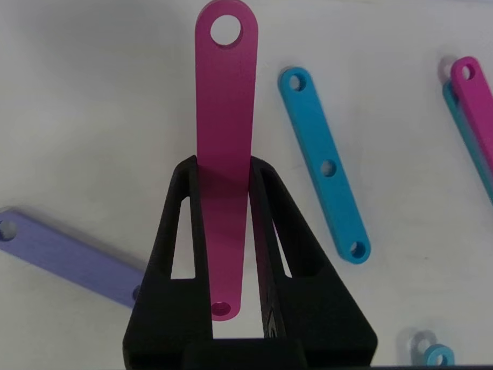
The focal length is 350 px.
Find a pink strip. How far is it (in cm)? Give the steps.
Location: (225, 99)
Edges: (197, 159), (250, 159)
Apparent span = 250 - 197 = 53 px
Actual span ≈ 1.8 cm
Distance = focal length * actual span / apparent span = 350 * 1.8 / 53 = 11.9 cm
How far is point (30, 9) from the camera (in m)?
0.17
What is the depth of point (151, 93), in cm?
18.2
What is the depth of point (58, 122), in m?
0.17
